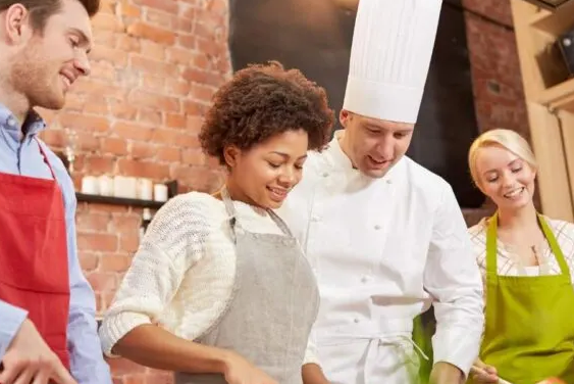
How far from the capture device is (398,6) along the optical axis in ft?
5.85

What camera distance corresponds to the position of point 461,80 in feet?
14.4

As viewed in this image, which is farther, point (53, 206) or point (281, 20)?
point (281, 20)

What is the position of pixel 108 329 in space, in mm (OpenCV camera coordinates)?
(-275, 212, 1173)

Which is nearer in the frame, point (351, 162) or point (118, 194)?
point (351, 162)

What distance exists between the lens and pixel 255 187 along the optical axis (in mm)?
1369

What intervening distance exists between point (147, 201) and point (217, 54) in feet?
2.92

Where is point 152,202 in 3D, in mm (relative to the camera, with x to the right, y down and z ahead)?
(-582, 47, 3297)

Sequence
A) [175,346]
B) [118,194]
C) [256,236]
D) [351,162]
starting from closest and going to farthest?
[175,346] → [256,236] → [351,162] → [118,194]

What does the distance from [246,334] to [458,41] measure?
3558mm

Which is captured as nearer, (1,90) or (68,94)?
(1,90)

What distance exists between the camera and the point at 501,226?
7.90 feet

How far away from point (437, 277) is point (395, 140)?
0.32m

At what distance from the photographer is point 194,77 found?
3665mm

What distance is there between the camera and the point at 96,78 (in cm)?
340

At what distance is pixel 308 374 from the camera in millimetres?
1368

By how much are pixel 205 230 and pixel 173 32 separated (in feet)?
8.41

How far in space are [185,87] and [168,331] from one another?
2576mm

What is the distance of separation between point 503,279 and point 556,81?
4.96 ft

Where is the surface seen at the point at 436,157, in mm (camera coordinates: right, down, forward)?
(808, -184, 4077)

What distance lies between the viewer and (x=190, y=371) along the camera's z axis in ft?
3.77

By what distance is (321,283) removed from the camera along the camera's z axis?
5.21 ft

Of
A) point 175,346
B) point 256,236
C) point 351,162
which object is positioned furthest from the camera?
point 351,162
